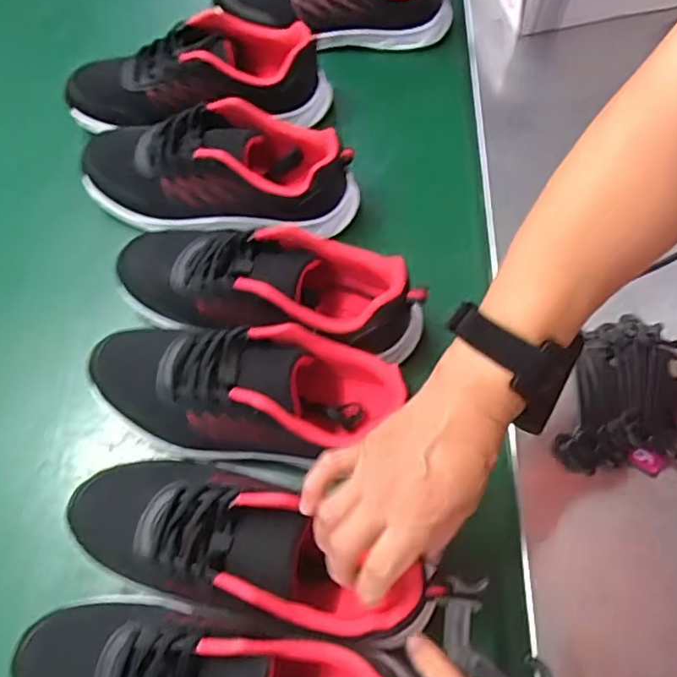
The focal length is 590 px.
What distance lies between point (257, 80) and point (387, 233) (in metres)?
0.201

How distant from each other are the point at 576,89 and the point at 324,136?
13.72 inches

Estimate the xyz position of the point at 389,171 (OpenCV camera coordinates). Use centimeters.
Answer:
(5.4, -17.7, 62.6)

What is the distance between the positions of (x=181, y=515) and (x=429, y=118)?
0.510m

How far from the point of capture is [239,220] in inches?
21.99

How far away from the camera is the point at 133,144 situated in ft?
1.898

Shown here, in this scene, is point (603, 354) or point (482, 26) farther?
point (482, 26)

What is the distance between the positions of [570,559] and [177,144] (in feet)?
1.561

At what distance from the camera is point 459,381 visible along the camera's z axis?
1.097 feet

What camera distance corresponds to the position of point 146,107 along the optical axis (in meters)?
0.607

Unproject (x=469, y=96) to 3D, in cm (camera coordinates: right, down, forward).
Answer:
(15.8, -29.2, 71.5)

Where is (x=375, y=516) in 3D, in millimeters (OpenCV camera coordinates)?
(21, 100, 330)

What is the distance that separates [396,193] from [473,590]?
1.292 ft

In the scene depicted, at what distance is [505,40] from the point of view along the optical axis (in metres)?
0.685

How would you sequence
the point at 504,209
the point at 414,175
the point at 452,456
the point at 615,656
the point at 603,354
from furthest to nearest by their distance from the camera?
the point at 414,175, the point at 504,209, the point at 603,354, the point at 615,656, the point at 452,456

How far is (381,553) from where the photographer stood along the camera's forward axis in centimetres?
32.4

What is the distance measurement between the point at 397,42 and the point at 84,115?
1.163 feet

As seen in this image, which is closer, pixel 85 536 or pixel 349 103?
pixel 85 536

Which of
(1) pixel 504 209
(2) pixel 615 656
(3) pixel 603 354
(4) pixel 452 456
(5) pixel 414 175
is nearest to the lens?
(4) pixel 452 456

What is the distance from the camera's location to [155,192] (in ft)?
1.838

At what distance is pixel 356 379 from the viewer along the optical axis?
0.478 meters

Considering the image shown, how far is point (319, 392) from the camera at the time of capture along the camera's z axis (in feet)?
1.587

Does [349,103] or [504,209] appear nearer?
[504,209]
